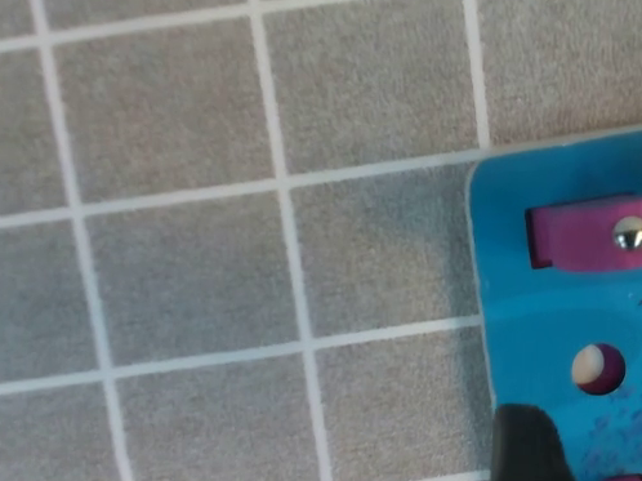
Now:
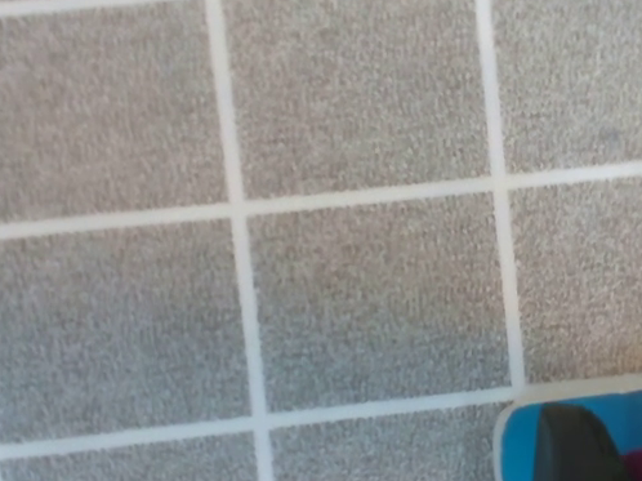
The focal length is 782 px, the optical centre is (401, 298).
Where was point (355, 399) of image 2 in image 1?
[355, 162]
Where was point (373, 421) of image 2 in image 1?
[370, 179]
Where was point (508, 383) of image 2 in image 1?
[476, 145]
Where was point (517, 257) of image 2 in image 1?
[482, 39]
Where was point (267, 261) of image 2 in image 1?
[280, 51]
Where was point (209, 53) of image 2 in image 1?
out of view
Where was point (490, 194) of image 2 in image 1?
out of view
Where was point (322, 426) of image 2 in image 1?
[330, 186]
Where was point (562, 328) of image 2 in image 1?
[519, 98]
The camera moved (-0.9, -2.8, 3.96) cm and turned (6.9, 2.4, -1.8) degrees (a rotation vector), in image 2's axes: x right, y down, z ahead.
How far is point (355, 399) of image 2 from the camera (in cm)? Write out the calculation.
Match in image 1: (355, 162)
Lens distortion: small
Without the rotation = (355, 162) rotated by (-6.9, -2.4, 1.8) degrees = (326, 255)
Parallax in y = 255 - 399 = -144 px
Pixels from centre = 255 - 298 = -43 px
Depth = (focal length · move down - pixels from centre · move ahead) / parallax = (782 · (-2.8) - (-43) · 3.96) / (-144) = (-2189.6 - (-170.28)) / (-144) = -2019.32 / (-144) = 14.0 cm
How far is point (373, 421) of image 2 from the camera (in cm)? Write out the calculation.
Match in image 1: (370, 179)
Lens distortion: small
Without the rotation = (370, 179) rotated by (-6.9, -2.4, 1.8) degrees = (340, 272)
Parallax in y = 272 - 421 = -149 px
Pixels from centre = 272 - 298 = -26 px
Depth = (focal length · move down - pixels from centre · move ahead) / parallax = (782 · (-2.8) - (-26) · 3.96) / (-149) = (-2189.6 - (-102.96)) / (-149) = -2086.64 / (-149) = 14.0 cm
